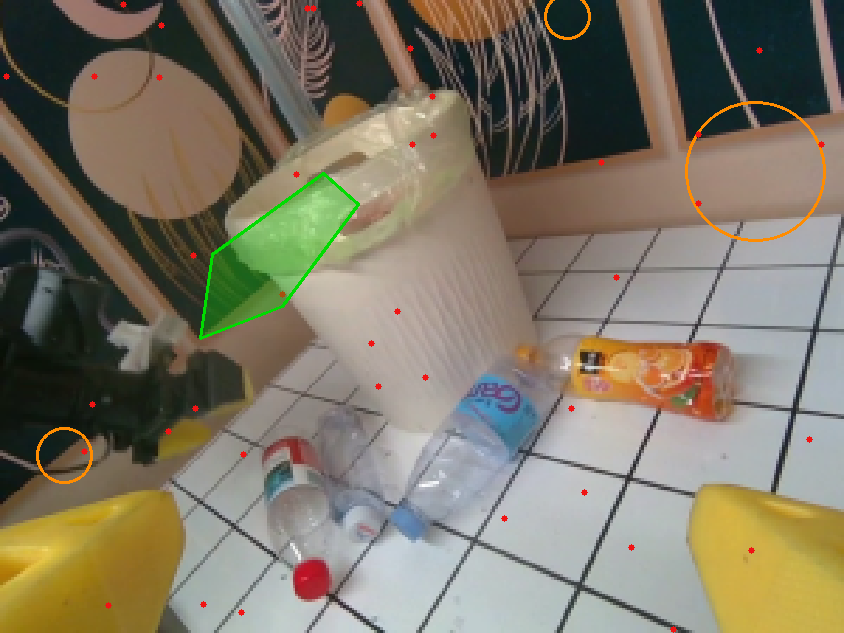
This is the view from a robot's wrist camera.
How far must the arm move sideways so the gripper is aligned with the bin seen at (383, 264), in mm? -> 37 to the left
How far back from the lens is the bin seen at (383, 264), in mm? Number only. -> 454
